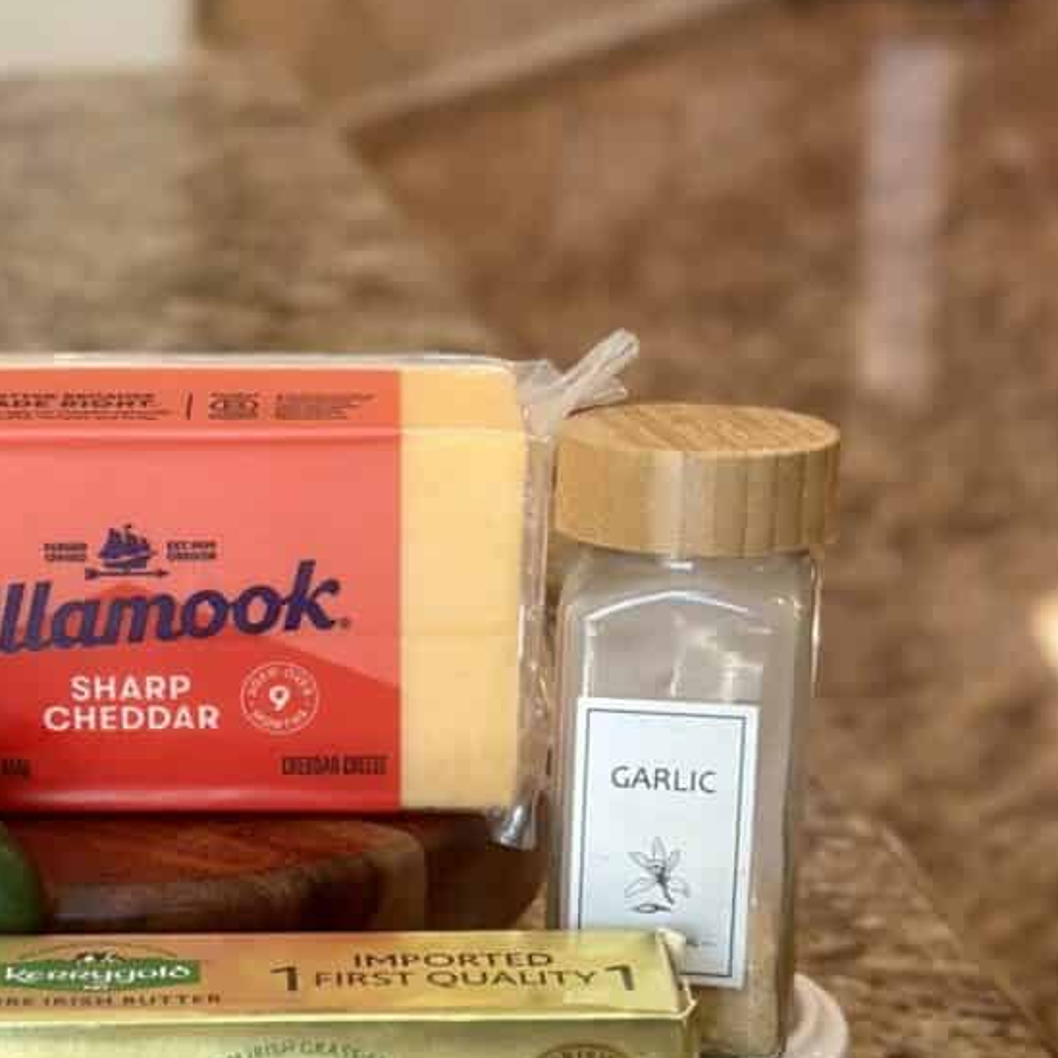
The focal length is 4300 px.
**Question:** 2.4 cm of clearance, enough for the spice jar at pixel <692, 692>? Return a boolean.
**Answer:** False

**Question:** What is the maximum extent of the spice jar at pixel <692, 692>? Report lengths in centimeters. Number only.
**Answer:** 11.2

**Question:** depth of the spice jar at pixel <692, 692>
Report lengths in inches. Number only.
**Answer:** 29.2

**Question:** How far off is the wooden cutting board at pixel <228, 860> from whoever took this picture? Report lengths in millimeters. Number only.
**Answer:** 771

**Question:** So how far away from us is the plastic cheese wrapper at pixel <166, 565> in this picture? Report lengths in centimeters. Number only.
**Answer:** 77.2

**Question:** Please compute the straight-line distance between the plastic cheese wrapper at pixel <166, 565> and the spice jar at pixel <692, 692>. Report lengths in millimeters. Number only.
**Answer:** 98

